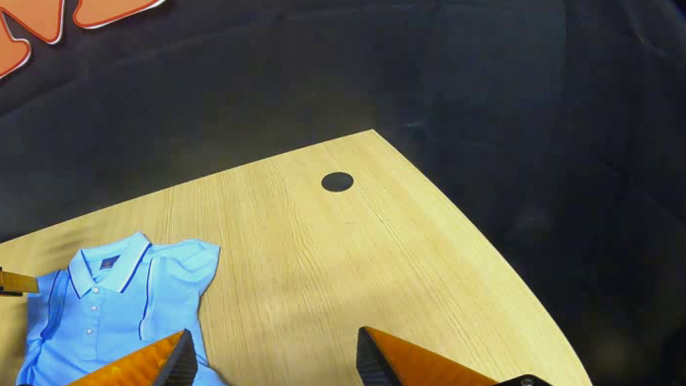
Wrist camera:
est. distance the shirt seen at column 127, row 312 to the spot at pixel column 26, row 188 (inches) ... 15.8
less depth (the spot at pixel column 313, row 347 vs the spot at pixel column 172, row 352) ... spot at pixel column 172, row 352
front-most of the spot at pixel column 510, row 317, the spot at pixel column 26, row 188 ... spot at pixel column 510, row 317
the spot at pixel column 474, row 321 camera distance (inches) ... 10.8
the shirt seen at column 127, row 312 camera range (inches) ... 12.0
